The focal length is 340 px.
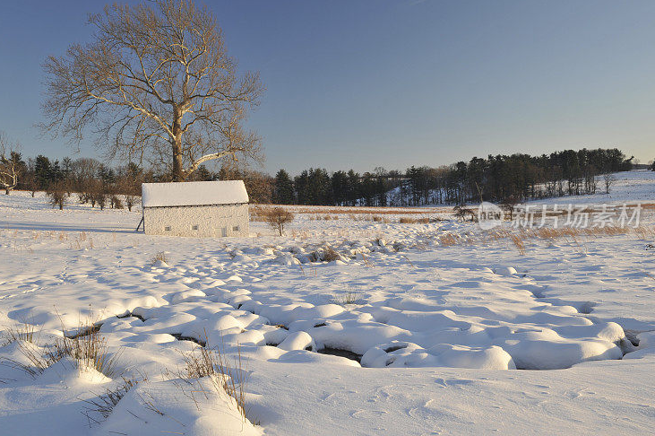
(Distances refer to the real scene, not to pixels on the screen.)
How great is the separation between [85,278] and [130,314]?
2.90 m

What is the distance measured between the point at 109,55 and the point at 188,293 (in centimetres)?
1577

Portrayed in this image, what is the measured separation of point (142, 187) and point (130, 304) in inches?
515

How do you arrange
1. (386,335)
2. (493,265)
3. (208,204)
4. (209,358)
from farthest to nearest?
(208,204), (493,265), (386,335), (209,358)

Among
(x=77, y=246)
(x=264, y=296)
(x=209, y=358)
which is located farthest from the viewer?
(x=77, y=246)

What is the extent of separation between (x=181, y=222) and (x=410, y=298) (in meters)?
13.3

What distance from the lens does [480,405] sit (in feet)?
6.16

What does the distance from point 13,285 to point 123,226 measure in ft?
44.6

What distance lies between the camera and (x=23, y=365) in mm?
2405

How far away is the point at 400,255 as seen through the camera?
32.1 feet

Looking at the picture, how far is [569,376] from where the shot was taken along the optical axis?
2.32 m

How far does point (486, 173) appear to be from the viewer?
79.6 metres

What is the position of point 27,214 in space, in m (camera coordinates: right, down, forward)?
(-20.59, -0.20, 22.39)

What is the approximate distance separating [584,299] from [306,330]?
3.74 meters

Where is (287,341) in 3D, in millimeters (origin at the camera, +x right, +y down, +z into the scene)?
(-415, 1259, 3421)

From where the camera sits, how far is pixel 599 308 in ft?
13.6

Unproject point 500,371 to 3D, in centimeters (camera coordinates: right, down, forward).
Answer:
(124, 111, 246)

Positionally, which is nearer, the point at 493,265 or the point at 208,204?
the point at 493,265

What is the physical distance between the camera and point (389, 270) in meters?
7.57

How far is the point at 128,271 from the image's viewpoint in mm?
7432

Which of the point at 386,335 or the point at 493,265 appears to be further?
the point at 493,265

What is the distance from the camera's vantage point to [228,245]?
11536mm

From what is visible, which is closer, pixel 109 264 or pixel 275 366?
pixel 275 366
